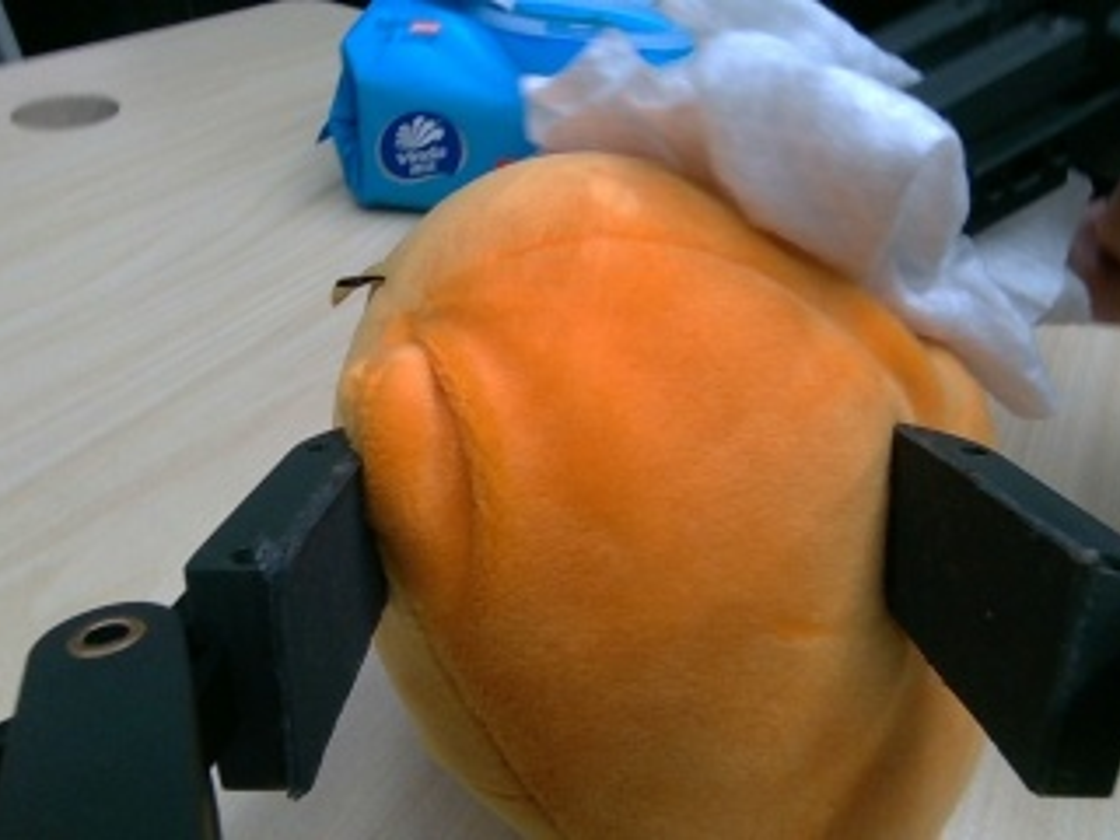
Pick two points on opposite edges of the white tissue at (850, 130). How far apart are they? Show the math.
Physical size ~ 2.6 cm
Edges: (791, 238), (891, 58)
Size in the image = sqrt((891 - 791)**2 + (238 - 58)**2) = 206 px
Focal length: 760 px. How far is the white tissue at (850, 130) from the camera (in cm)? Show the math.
Distance from the camera = focal length * physical size / size in the image = 760 * 2.6 / 206 = 9.6 cm
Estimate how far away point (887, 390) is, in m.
0.089
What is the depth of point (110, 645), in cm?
6.2
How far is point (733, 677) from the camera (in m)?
0.081
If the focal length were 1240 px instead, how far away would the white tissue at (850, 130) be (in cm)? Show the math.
Distance from the camera = focal length * physical size / size in the image = 1240 * 2.6 / 206 = 15.7 cm
